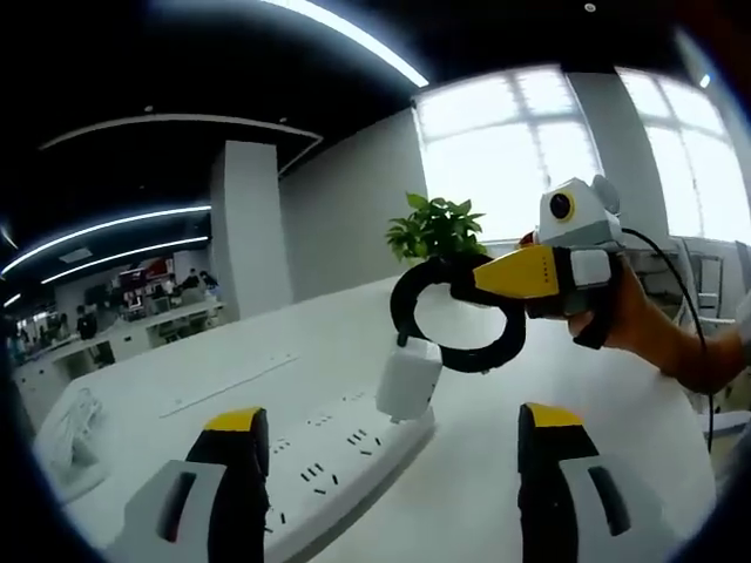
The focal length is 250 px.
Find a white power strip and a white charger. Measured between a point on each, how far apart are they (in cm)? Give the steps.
White power strip: at (335, 455), depth ≈ 14.2 cm
White charger: at (408, 378), depth ≈ 13.9 cm
Gap across the image ≈ 7.8 cm
Depth gap = 14.2 − 13.9 = 0.3 cm
Straight-line distance = √(gap across the image² + depth gap²) = √(7.8² + 0.3²) = 7.8 cm
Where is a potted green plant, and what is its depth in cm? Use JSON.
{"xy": [437, 226], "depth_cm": 82.7}
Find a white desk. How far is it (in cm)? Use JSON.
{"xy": [493, 469], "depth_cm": 13.4}
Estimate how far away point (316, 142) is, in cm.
274.9
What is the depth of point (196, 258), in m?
4.078
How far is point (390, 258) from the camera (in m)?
2.726
